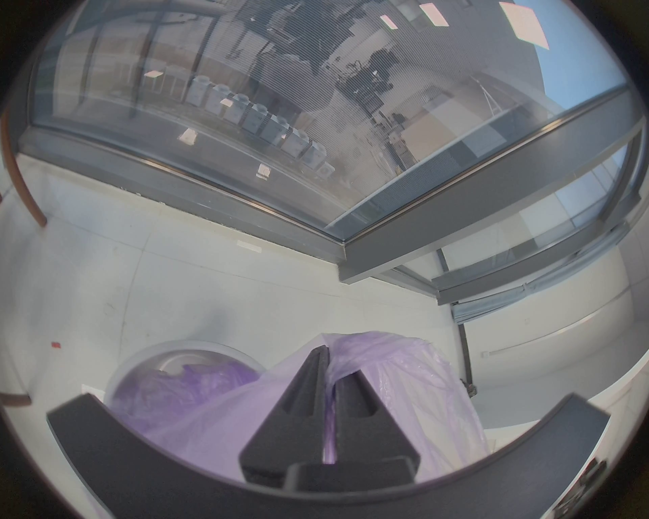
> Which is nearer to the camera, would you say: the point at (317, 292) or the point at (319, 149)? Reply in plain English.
Comparing the point at (317, 292) with the point at (319, 149), the nearer to the camera is the point at (319, 149).
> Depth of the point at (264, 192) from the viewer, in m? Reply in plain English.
The camera is separated from the point at (264, 192) by 0.484 m.
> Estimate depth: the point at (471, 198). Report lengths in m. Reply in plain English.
The point at (471, 198) is at a depth of 0.383 m.
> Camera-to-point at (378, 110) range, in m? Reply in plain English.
Looking through the camera, the point at (378, 110) is about 0.290 m away.
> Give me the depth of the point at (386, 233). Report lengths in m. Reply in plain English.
Seen from the camera, the point at (386, 233) lies at a depth of 0.576 m.
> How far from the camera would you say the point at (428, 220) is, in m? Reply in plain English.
In this image, the depth of the point at (428, 220) is roughly 0.473 m.
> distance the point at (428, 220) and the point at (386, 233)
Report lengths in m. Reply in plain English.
The straight-line distance between the point at (428, 220) and the point at (386, 233) is 0.146 m.
